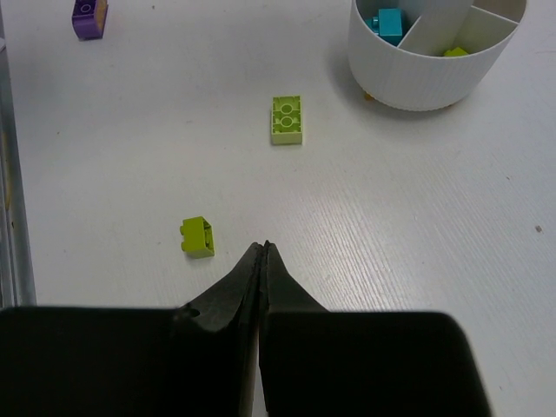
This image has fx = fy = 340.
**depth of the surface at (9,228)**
around 37cm

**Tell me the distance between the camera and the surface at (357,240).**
around 33cm

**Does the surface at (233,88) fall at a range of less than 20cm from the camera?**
no

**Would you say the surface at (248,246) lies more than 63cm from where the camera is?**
no

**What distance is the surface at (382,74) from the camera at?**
around 32cm

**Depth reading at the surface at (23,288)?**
around 34cm

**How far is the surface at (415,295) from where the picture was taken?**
around 31cm

